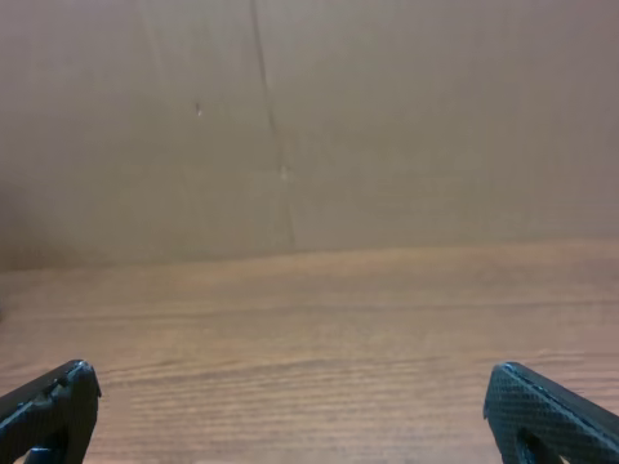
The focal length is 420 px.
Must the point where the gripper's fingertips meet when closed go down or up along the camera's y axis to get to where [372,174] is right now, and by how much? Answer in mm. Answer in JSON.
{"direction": "up", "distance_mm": 116}

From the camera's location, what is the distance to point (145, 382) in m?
0.41

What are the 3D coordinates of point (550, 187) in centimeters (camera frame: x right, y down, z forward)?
(32.6, -6.1, 58.0)

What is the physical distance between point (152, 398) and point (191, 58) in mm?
424

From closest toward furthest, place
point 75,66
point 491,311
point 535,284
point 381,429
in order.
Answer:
point 381,429
point 491,311
point 535,284
point 75,66

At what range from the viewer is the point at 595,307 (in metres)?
0.44

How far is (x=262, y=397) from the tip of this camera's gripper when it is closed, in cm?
30.6

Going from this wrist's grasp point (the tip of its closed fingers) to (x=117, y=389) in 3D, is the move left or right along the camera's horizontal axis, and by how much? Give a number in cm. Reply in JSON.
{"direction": "left", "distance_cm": 18.7}

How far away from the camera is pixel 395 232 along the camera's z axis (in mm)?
629

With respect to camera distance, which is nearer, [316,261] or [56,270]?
[316,261]

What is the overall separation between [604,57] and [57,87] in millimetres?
720

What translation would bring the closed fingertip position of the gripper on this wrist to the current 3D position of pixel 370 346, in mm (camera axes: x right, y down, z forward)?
(66, 81, 332)

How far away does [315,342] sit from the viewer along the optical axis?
444 mm

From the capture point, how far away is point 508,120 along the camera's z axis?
1.806 ft

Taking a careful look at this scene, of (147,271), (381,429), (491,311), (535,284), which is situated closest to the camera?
(381,429)

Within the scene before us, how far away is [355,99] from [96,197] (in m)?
0.43

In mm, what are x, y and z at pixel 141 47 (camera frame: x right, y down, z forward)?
(-227, -250, 551)

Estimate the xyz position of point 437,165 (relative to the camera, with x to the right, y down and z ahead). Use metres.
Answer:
(0.176, -0.091, 0.582)

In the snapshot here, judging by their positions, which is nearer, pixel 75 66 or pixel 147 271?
pixel 75 66

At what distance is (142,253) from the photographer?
68.8 cm

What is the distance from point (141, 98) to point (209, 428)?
45.1cm

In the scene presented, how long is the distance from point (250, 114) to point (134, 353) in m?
0.34

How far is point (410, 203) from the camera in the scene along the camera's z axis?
1.994 ft

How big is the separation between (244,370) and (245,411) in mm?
56

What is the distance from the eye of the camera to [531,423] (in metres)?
0.08

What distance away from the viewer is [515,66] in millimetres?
523

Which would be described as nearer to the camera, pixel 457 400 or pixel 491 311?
pixel 457 400
